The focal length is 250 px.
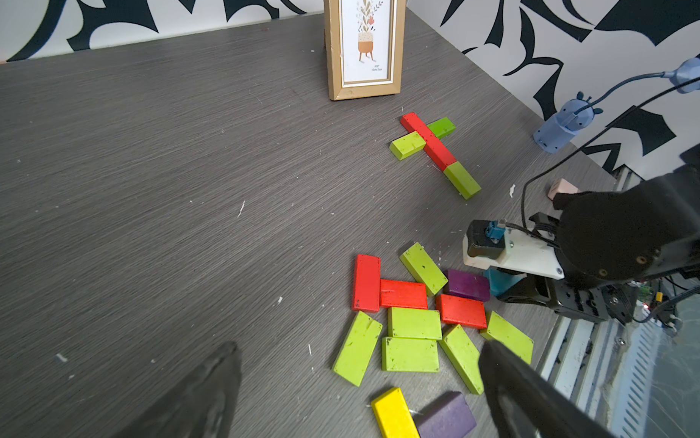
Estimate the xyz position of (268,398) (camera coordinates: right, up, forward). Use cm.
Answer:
(-7.4, -15.4, 23.8)

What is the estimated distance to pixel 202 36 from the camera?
460mm

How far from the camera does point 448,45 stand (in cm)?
66.4

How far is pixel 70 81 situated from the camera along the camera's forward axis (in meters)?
0.35

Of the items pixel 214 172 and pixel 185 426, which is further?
pixel 214 172

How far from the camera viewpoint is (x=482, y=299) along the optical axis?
1.031 feet

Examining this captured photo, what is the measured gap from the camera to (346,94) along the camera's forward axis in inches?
17.52

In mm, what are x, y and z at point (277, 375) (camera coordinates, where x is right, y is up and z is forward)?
(-68, -140, 248)

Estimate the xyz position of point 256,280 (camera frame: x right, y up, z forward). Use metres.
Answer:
(-0.102, -0.063, 0.283)

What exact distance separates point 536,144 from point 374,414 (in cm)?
58.0

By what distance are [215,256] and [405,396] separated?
24.4 cm

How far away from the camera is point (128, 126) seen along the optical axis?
0.34 metres

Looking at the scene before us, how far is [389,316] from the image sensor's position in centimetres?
28.6

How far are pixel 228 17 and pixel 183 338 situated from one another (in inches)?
21.84

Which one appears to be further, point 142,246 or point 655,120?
point 655,120

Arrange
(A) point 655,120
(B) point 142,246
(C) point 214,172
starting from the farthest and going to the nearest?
(A) point 655,120 > (C) point 214,172 > (B) point 142,246

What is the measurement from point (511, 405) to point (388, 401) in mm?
199

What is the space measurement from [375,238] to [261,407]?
0.674 feet

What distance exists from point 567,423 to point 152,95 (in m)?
0.51

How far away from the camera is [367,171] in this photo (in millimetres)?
391

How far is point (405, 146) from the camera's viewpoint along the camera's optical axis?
41.6 centimetres

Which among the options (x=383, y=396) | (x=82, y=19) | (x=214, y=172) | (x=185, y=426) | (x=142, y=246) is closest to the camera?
(x=185, y=426)

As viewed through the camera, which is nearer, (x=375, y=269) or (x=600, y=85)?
(x=375, y=269)
